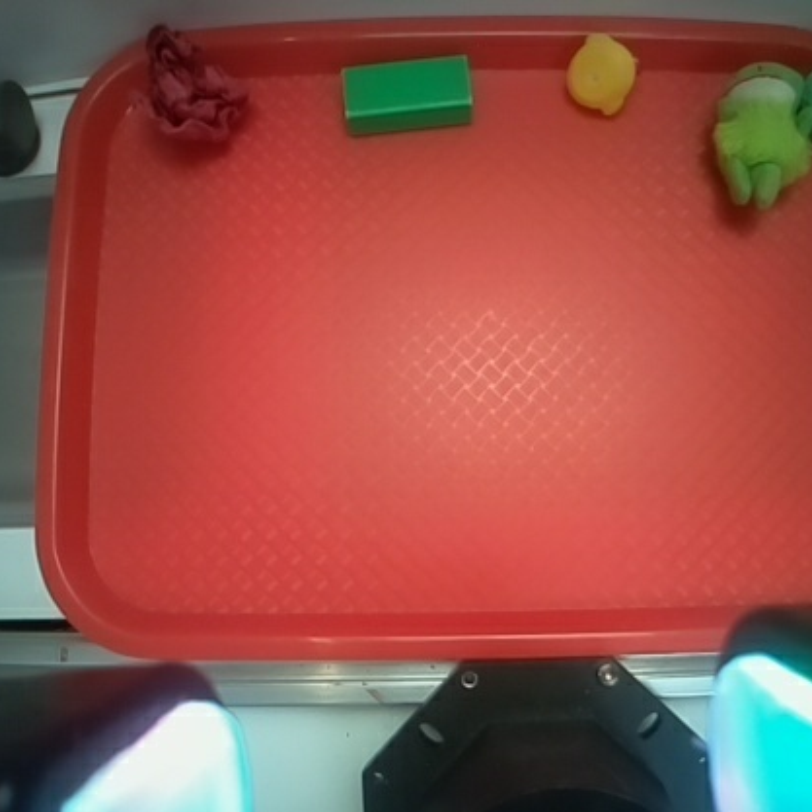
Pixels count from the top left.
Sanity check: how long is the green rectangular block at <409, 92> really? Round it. Approx. 6 centimeters.
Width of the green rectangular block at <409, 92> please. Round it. Approx. 3 centimeters.
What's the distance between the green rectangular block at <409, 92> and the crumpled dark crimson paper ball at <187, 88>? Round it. Approx. 10 centimeters.
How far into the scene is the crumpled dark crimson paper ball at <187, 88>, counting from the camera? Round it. Approx. 29 centimeters.
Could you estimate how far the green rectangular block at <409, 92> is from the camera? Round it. Approx. 30 centimeters.
